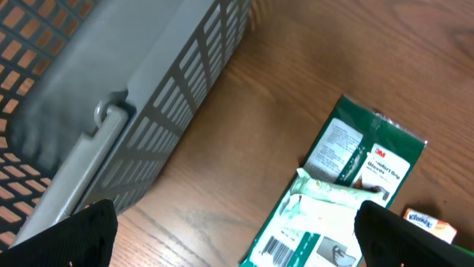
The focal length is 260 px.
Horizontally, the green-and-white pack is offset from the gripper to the right.
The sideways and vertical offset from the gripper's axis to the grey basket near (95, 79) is 21.5 centimetres left and 4.5 centimetres down.
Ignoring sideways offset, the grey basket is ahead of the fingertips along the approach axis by 32.0 centimetres.
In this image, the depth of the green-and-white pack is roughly 38.1 centimetres.
